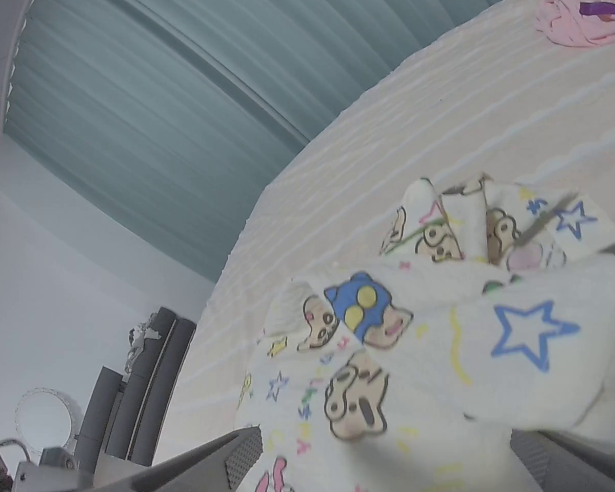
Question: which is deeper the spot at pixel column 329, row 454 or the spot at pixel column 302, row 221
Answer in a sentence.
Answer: The more distant is the spot at pixel column 302, row 221.

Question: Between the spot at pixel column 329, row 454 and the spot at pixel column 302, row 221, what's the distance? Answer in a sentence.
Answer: That's roughly 44.9cm.

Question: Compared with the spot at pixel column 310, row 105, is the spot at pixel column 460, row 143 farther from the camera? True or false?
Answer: false

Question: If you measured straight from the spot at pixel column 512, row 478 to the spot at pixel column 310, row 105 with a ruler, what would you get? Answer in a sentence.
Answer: I'd say 162.5cm.

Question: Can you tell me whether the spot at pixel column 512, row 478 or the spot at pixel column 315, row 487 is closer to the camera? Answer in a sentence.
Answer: That would be the spot at pixel column 512, row 478.

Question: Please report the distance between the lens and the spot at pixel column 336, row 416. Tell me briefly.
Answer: Somewhere near 11.3cm.

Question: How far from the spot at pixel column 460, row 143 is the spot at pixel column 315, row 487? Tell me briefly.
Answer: Roughly 32.1cm in a straight line.

